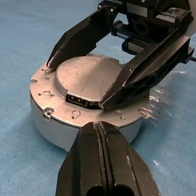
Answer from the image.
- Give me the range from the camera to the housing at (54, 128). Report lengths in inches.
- 5.0 in
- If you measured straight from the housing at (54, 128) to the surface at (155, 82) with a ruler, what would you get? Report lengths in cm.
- 7.0 cm
